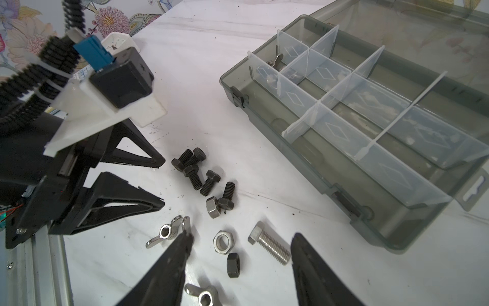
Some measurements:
Increasing the gripper's distance from the silver bolt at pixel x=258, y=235 requires a lateral move to the left.
The vertical direction in the image that takes the gripper away from the black hex nut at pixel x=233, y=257 is up.
